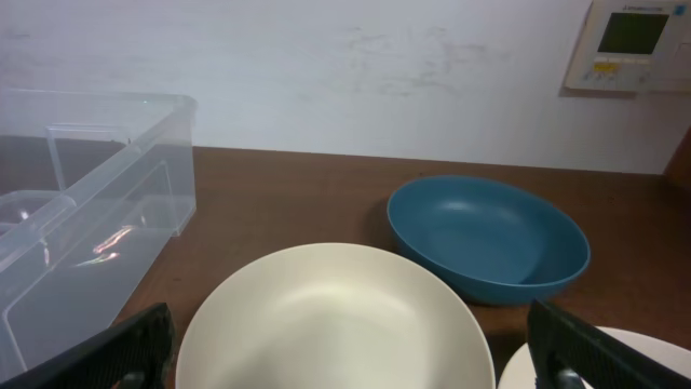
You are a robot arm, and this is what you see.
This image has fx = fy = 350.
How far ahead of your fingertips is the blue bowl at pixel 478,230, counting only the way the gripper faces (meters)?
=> 0.306
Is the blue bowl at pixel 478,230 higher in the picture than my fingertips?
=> yes
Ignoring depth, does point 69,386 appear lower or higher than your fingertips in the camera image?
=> lower
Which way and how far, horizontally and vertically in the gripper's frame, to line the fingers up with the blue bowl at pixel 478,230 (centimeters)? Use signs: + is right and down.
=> (16.8, 15.2)
